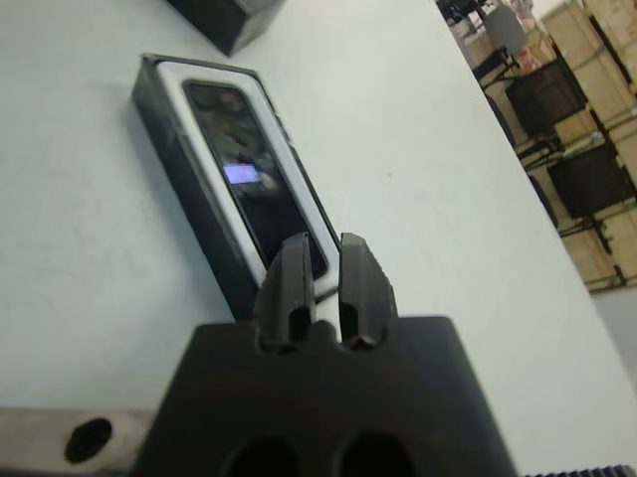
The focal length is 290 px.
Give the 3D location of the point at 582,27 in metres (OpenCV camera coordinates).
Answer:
(2.024, -1.820, 2.245)

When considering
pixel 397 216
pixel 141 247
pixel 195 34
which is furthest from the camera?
pixel 397 216

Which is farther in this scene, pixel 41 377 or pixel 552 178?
pixel 552 178

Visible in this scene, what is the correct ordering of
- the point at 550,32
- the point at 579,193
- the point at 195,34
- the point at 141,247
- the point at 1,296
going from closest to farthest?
the point at 1,296 → the point at 141,247 → the point at 195,34 → the point at 579,193 → the point at 550,32

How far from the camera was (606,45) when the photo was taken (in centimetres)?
214.8

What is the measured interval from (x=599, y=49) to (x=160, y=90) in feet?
11.07

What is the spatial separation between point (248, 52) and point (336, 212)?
0.10 meters

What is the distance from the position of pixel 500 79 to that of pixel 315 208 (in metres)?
2.66

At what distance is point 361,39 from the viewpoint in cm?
27.1

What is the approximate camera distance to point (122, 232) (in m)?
0.10

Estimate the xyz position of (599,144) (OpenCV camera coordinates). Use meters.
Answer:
(1.848, -0.755, 1.973)

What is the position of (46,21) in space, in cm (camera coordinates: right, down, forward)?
(-10.1, -8.4, 9.8)

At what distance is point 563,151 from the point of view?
7.153ft

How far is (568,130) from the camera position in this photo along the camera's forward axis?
7.578 ft

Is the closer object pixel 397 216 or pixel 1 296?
pixel 1 296

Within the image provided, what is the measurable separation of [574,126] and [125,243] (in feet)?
10.27

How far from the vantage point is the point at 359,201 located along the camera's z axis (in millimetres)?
183

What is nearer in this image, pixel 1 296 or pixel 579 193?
pixel 1 296

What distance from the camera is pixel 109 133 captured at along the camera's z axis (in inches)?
4.02

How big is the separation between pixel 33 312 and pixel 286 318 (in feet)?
0.22

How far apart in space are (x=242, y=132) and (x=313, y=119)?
7.8 cm

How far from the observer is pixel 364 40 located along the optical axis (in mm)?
277

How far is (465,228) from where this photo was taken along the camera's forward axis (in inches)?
10.75
